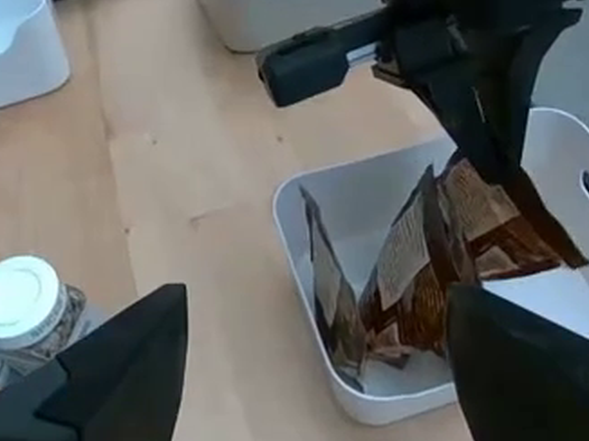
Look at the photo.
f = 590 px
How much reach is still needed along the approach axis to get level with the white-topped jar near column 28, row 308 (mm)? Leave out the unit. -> 149
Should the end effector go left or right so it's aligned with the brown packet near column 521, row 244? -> right
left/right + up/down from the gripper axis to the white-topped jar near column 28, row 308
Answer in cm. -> left: 12.3 / down: 8.9
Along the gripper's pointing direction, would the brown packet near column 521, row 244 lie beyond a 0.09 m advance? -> yes
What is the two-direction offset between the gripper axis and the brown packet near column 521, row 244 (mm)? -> right: 118 / down: 64
